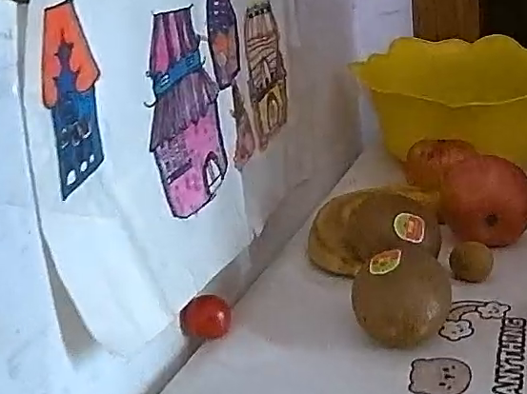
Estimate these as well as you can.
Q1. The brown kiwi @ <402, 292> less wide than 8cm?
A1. yes

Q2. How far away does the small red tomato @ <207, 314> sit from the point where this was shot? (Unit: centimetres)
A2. Around 39.0cm.

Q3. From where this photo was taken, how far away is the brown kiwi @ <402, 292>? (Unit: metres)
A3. I'd say 0.372m.

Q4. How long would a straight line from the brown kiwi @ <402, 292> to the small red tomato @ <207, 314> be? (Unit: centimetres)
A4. About 10.8cm apart.

